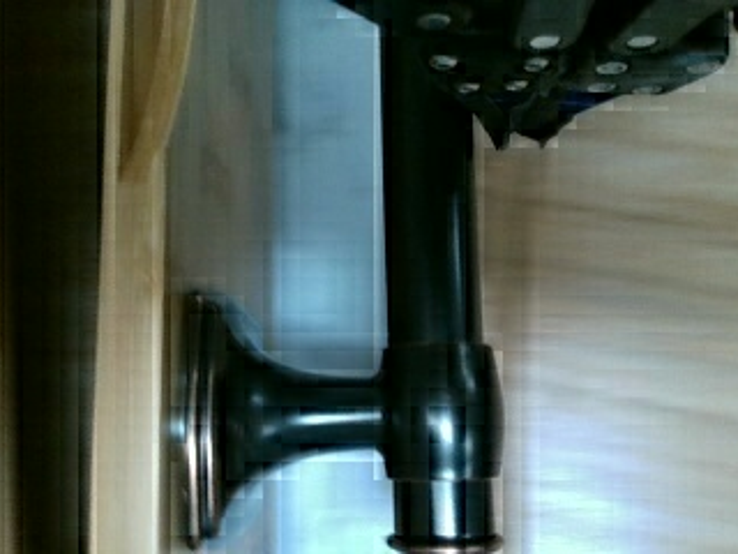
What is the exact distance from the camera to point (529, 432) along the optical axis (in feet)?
0.716

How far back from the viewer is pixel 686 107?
22.9 centimetres

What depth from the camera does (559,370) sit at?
220 mm

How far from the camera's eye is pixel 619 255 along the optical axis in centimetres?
22.4

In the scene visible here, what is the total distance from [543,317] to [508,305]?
0.011 metres

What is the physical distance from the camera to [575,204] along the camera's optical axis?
0.747ft

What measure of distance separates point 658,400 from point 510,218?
7.1cm

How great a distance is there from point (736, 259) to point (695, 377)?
3.9 centimetres

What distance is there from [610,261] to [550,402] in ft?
0.158

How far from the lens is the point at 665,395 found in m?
0.216

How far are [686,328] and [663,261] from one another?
0.022 m

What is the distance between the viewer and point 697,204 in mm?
224

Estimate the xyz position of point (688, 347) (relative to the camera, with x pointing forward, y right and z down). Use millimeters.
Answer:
(218, 98, 22)

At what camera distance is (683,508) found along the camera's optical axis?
0.690 feet

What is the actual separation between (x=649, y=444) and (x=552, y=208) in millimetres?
78

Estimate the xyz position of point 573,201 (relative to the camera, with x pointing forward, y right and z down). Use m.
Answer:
(0.228, 0.066, -0.024)

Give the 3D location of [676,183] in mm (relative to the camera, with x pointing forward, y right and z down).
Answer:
(226, 98, -30)

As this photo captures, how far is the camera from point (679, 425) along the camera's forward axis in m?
0.214
